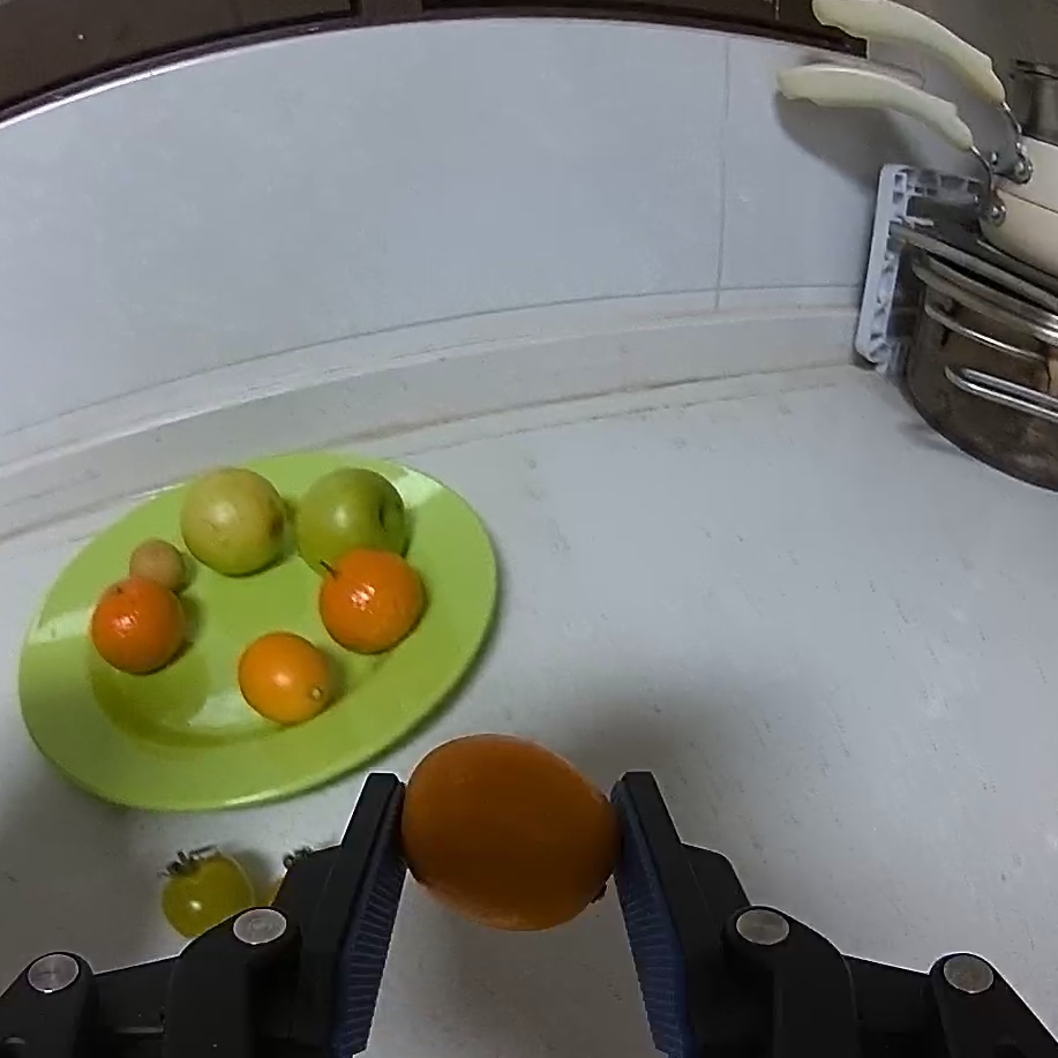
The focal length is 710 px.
> How wide is the orange at pixel (508,835) where the fingers would close on it (cm)?
3.5
